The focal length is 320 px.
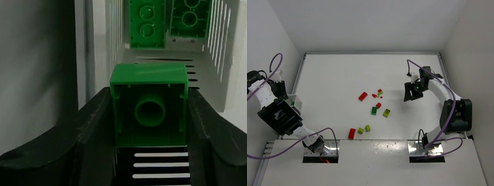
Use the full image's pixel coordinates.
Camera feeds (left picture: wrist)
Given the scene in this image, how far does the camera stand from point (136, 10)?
0.26m

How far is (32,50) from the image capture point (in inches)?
14.75

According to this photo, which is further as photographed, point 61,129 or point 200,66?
point 200,66

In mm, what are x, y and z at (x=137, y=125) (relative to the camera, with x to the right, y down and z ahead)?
(6, 14, 139)

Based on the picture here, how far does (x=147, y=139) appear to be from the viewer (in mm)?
140

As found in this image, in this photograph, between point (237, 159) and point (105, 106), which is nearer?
point (237, 159)

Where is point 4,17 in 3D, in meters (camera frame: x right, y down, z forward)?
(-0.110, -0.071, 0.301)

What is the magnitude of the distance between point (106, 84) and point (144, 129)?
0.06 m

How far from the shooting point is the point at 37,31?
1.247 ft

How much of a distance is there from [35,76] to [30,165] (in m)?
0.34

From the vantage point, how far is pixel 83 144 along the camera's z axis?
3.47 inches

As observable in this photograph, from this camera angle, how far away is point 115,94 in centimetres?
13.3

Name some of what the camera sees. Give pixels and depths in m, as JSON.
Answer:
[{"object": "white bin", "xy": [225, 34], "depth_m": 0.192}]

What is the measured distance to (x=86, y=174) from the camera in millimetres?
91

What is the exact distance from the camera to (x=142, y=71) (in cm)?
13.4

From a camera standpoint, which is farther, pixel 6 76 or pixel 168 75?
pixel 6 76

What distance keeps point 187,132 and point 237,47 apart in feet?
0.23

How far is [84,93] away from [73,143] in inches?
10.94
